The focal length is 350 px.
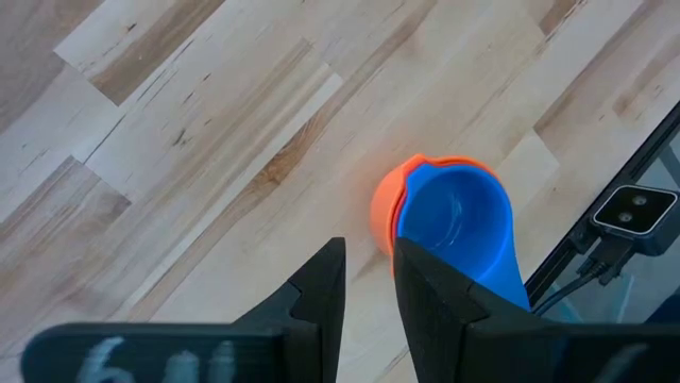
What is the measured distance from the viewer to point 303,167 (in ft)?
0.782

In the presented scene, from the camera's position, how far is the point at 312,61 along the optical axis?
231 millimetres

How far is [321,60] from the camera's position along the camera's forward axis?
23.2 cm

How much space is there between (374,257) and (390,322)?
5.5cm

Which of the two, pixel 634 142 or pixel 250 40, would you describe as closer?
pixel 250 40

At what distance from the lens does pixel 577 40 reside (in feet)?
0.910

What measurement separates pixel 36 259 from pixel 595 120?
16.68 inches

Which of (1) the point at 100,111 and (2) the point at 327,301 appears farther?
(1) the point at 100,111

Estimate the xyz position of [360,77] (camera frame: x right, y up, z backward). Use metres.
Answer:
(0.013, 0.082, -0.240)

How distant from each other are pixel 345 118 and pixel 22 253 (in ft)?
0.712

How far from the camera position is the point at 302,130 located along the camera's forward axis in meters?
0.235

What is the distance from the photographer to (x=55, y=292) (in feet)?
0.695

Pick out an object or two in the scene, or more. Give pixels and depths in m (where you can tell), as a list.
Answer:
- blue cup (458, 221): 0.249 m
- orange cup (384, 213)

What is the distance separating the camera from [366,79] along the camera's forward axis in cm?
24.1

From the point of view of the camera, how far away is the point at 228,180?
228 mm

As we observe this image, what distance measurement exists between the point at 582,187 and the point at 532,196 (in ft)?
0.171

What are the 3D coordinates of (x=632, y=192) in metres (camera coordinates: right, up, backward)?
(0.238, 0.002, -0.279)

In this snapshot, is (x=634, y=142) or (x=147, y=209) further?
(x=634, y=142)
